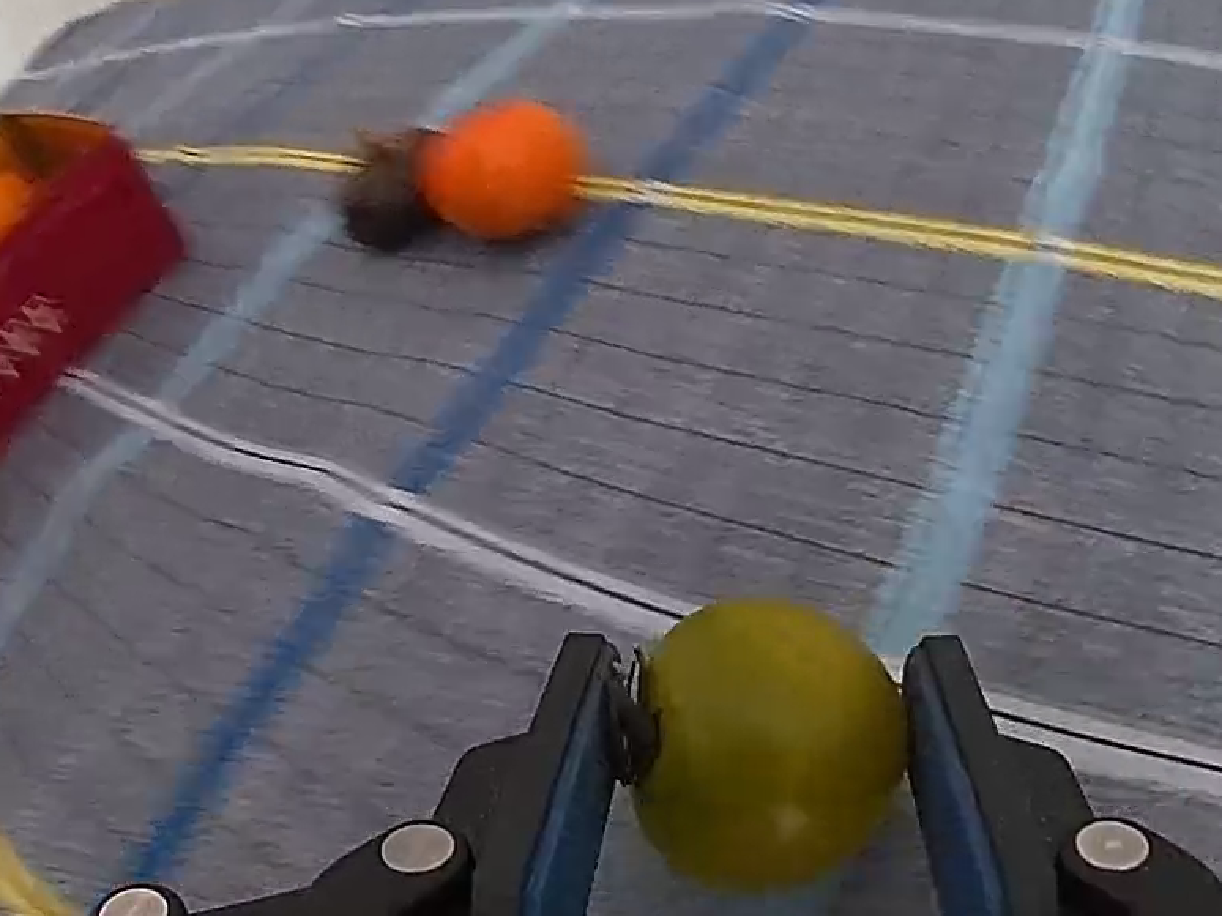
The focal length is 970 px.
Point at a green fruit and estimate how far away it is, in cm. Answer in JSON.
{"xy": [778, 770], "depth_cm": 9.4}
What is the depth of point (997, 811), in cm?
8.3
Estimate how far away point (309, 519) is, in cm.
19.1
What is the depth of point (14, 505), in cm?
21.4
